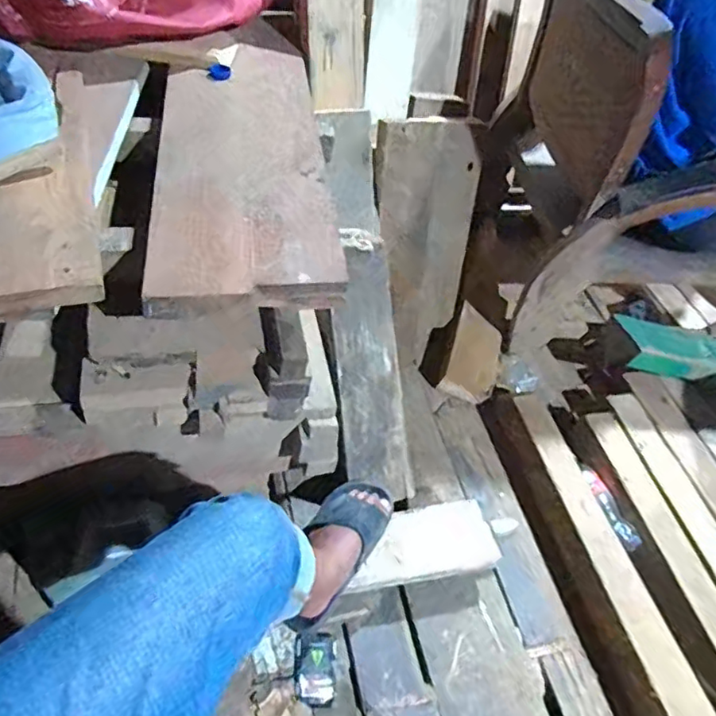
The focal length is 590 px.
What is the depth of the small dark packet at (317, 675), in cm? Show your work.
Edge pixels: (317, 633), (316, 708)
Real size ≈ 12.7 cm
Apparent size = √((317 - 316)² + (708 - 633)²) = 75 px
Depth = focal length · real size / apparent size = 590 · 12.7 / 75 = 99.9 cm
